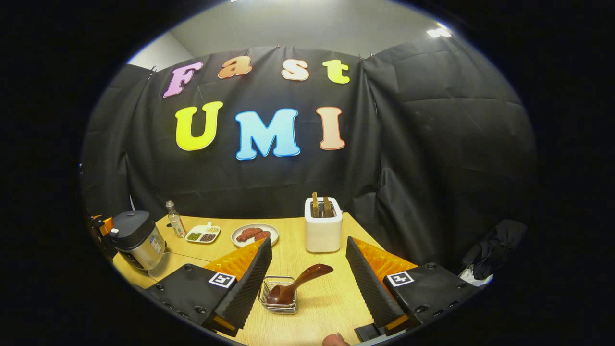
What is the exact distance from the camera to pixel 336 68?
3.060ft

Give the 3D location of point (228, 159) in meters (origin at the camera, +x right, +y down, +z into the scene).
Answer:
(-0.457, -0.106, 0.806)

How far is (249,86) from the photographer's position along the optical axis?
775mm

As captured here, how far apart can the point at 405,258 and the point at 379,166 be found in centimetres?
69.5

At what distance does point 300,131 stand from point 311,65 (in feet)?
2.11

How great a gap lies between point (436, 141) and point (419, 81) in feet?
1.39

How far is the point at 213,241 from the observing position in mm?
508

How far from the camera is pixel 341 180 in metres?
1.01

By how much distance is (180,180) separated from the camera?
0.71m

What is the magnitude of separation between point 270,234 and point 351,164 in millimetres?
717

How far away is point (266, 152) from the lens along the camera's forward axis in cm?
86.0

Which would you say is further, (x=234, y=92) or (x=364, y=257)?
(x=234, y=92)

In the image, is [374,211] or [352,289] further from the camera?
[374,211]

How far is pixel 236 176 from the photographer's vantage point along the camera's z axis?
2.722ft

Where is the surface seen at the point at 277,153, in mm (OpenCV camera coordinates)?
(-179, -151, 876)

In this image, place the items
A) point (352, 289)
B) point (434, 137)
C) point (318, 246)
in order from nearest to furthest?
point (352, 289) → point (318, 246) → point (434, 137)

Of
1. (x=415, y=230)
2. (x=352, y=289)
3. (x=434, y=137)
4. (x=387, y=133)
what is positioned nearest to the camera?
(x=352, y=289)

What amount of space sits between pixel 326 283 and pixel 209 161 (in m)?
0.88

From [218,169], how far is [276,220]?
1.542 ft

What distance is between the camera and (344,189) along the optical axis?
1.03 meters

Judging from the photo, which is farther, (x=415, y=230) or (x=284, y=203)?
(x=284, y=203)

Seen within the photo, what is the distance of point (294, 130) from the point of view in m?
0.89

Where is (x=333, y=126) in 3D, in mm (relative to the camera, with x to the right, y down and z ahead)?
(163, -363, 951)
